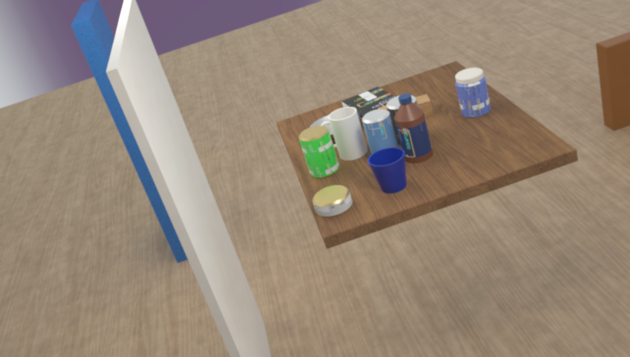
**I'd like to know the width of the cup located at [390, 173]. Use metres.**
0.07 m

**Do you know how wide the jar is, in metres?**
0.07 m

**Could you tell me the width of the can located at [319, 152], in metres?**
0.07 m

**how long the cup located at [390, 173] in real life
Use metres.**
0.11 m

